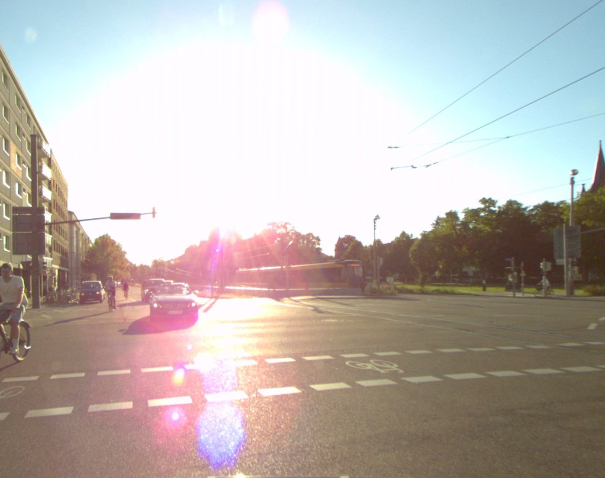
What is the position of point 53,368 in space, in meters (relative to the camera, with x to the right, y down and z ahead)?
(-4.65, 2.38, 6.31)

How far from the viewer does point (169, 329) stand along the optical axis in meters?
11.6

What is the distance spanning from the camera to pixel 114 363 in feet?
22.3

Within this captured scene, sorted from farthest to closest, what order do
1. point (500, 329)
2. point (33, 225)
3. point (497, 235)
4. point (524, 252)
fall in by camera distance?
point (497, 235) → point (524, 252) → point (33, 225) → point (500, 329)

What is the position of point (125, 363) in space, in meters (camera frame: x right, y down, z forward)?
(-3.44, 2.38, 6.85)

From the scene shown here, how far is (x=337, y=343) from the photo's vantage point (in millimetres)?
9478

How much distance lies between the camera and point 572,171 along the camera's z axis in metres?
48.6

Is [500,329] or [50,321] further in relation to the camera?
[50,321]

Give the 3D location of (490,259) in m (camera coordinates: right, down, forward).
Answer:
(33.78, 4.51, 85.57)

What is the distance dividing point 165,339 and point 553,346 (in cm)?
895

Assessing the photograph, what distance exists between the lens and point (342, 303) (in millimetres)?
23945

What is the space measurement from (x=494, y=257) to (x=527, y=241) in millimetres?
5943

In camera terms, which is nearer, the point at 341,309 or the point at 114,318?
the point at 114,318

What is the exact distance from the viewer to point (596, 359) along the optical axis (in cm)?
874

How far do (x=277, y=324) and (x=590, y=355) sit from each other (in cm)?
764

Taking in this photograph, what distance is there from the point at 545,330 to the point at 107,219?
23.7 m

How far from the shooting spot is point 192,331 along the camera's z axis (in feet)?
37.0

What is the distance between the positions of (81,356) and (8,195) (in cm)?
3065

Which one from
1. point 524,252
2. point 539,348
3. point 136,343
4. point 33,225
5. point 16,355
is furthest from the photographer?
point 524,252

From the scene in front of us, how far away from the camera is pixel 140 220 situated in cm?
2574

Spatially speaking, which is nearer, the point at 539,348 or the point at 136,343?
the point at 136,343

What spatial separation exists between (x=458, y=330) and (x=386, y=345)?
3.94 m

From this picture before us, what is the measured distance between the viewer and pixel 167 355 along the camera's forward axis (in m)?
7.62
